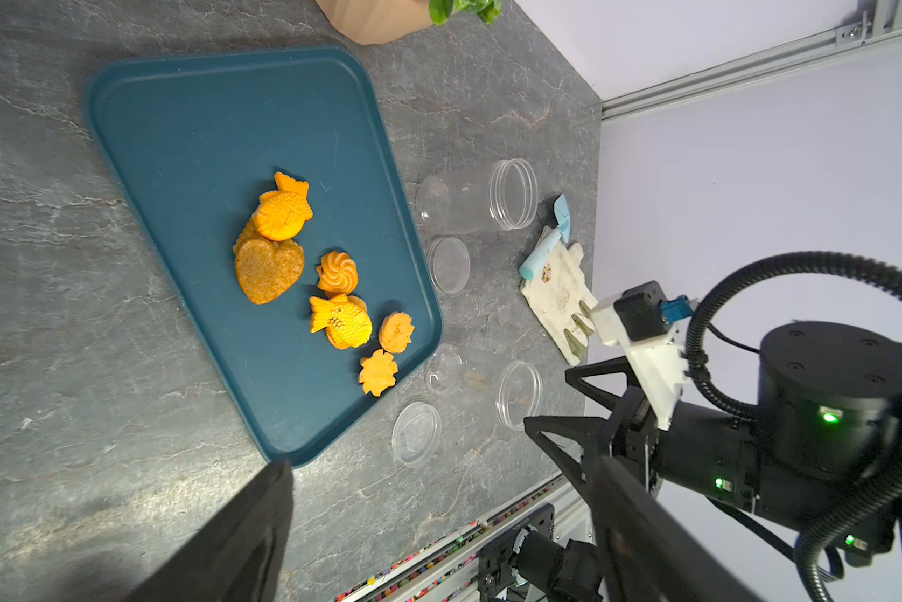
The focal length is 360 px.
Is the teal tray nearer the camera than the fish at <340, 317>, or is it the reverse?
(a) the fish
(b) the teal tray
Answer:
b
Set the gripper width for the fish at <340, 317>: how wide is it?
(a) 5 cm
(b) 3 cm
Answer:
a
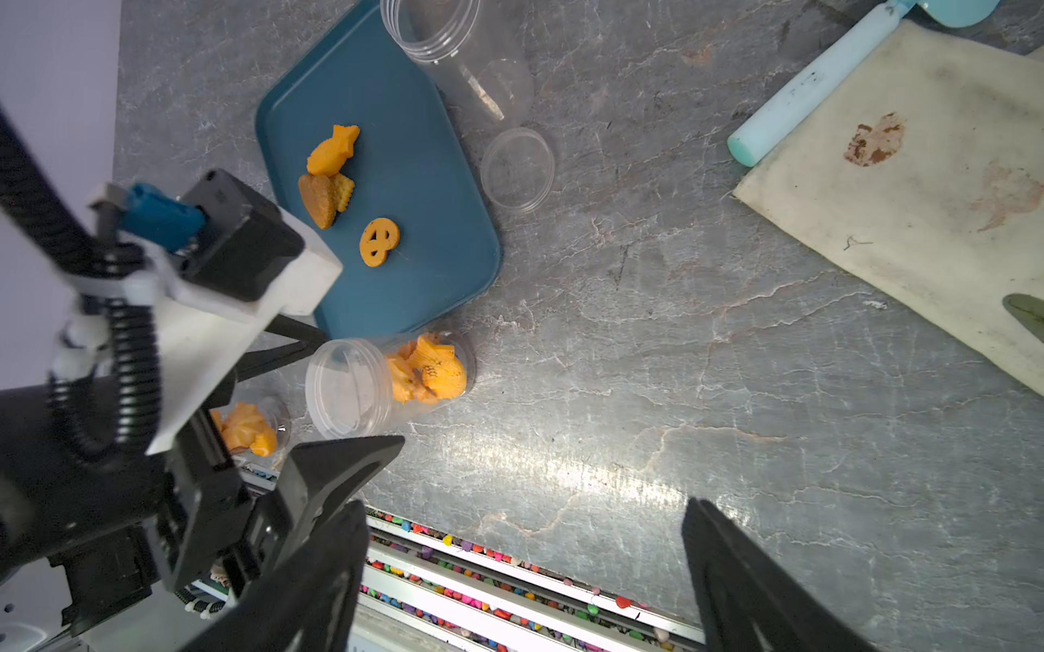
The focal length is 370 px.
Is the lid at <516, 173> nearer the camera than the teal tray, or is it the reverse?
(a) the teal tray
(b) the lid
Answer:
b
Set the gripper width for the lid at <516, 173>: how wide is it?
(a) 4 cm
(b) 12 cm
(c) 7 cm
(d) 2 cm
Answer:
c
